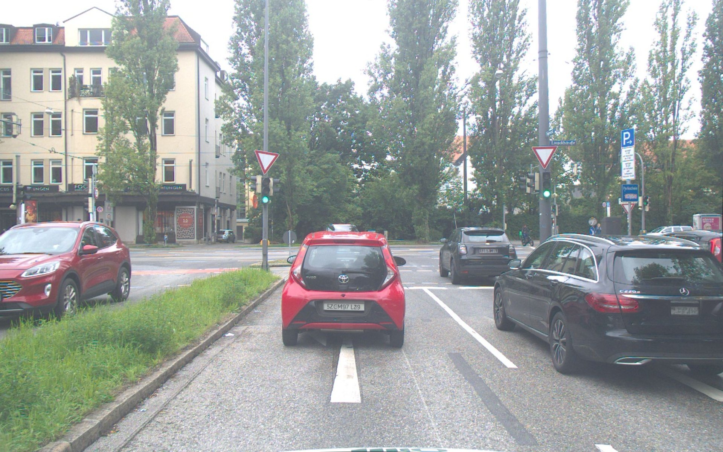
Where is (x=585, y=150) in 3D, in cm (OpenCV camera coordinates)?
(2070, -650, 5766)

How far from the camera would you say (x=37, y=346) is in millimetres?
5759

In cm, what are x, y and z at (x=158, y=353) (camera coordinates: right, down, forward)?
(-220, 132, 642)

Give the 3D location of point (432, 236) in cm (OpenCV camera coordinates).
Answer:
(622, 131, 5786)

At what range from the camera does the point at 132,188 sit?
49405mm

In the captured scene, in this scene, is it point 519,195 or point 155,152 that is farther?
point 519,195

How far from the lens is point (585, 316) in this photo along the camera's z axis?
239 inches

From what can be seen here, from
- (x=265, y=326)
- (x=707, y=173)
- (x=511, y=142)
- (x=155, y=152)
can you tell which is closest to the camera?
(x=265, y=326)

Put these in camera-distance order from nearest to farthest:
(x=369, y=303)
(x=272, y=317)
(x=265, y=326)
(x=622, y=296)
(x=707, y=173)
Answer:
(x=622, y=296) → (x=369, y=303) → (x=265, y=326) → (x=272, y=317) → (x=707, y=173)

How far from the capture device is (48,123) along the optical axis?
191 feet

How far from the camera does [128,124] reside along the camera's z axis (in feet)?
191

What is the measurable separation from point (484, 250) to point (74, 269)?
32.5 ft

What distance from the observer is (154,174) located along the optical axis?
50.7 meters

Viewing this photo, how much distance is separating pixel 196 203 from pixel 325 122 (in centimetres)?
2072

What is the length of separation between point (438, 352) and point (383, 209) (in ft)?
166

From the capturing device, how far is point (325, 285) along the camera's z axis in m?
7.51

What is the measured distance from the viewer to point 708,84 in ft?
196

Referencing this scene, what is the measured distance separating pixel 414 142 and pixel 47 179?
35913 millimetres

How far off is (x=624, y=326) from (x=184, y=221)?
2201 inches

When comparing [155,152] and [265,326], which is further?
[155,152]

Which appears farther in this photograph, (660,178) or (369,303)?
(660,178)

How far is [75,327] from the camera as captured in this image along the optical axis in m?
6.40

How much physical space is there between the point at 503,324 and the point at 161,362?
5.36m
